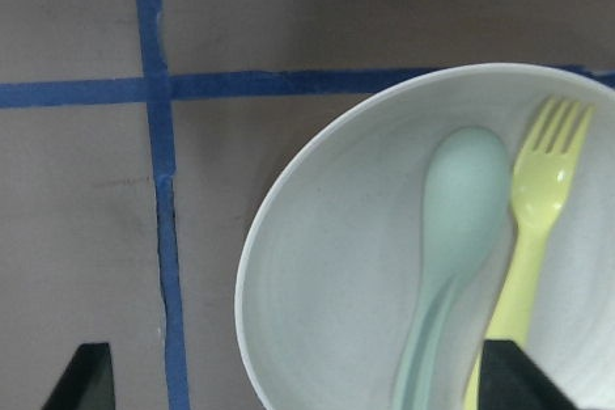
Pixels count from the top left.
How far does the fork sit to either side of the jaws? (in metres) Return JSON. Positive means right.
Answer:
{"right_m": 0.108}
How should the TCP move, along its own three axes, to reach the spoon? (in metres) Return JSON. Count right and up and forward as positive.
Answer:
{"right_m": 0.077, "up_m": 0.031, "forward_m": 0.107}
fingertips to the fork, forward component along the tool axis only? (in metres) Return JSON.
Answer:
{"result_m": 0.102}
